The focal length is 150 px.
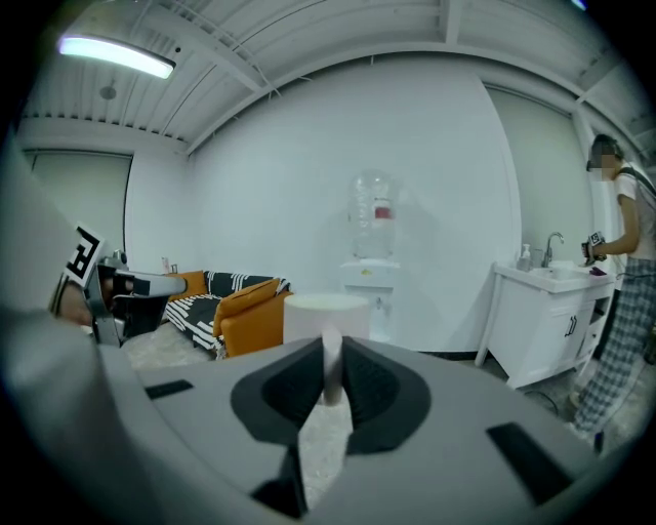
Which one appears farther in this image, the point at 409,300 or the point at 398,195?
the point at 409,300

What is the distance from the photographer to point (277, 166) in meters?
1.287

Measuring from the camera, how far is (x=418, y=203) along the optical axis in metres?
0.926

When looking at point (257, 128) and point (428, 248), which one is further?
point (257, 128)

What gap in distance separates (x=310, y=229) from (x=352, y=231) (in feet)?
1.657

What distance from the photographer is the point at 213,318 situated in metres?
1.080

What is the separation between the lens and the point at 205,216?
5.932 ft

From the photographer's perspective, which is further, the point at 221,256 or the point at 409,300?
the point at 221,256

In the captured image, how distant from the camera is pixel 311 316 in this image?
11.7 cm

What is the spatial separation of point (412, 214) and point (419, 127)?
2.230ft

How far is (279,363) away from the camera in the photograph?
6.9 cm

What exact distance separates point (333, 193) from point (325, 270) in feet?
1.979

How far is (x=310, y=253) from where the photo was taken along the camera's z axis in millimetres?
1258

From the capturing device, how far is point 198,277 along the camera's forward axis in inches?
67.69

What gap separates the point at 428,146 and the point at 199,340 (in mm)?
2210

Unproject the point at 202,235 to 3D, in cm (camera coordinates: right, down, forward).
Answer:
(-191.6, -38.4, 187.2)

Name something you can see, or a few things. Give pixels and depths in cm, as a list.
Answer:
- cup (324,314): 11.7 cm

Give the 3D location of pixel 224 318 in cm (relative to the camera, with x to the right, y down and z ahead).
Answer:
(-64.4, 34.1, 78.8)
